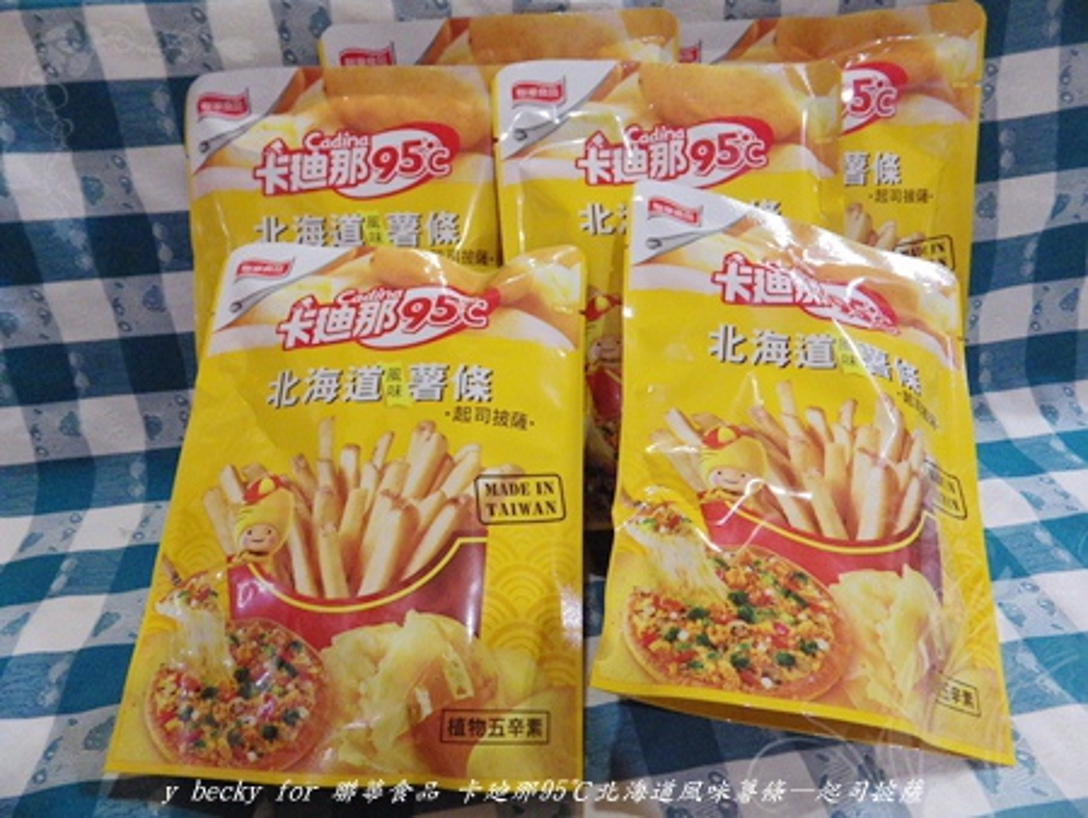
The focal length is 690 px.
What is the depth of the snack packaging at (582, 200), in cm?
25.3
